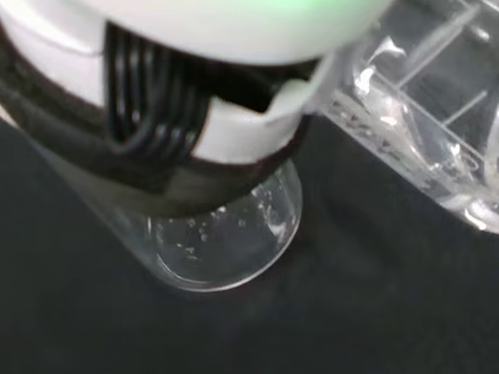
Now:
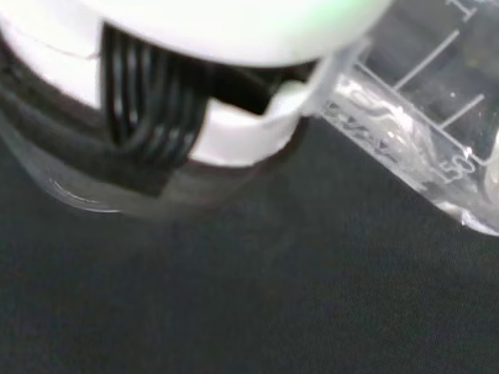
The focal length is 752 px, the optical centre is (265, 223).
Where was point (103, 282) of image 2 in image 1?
[215, 349]
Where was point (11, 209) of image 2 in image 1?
[130, 296]
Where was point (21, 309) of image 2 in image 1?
out of view
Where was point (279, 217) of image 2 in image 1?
[376, 262]
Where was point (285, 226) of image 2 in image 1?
[383, 270]
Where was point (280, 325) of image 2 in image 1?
[391, 367]
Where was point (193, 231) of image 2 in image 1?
[293, 289]
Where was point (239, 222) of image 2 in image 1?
[336, 274]
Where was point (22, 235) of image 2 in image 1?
[141, 317]
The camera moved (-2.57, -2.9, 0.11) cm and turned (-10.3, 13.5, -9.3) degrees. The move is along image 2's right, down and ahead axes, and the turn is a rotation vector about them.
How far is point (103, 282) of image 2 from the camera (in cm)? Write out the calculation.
In image 1: (215, 349)
Lens distortion: small
Corrected for the turn = (215, 349) rotated by (10.3, -13.5, 9.3) degrees = (23, 190)
Shift in y = 190 − 282 = -92 px
Pixels from centre = 190 − 223 = -33 px
Depth = (focal length × move down − pixels from centre × move ahead) / shift = (752 × (-2.9) − (-33) × 0.11) / (-92) = (-2180.8 − (-3.63)) / (-92) = -2177.17 / (-92) = 23.7 cm
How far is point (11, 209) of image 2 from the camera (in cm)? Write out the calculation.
In image 1: (130, 296)
Lens distortion: small
Corrected for the turn = (130, 296) rotated by (10.3, -13.5, 9.3) degrees = (-64, 121)
Shift in y = 121 − 209 = -88 px
Pixels from centre = 121 − 223 = -102 px
Depth = (focal length × move down − pixels from centre × move ahead) / shift = (752 × (-2.9) − (-102) × 0.11) / (-88) = (-2180.8 − (-11.22)) / (-88) = -2169.58 / (-88) = 24.7 cm
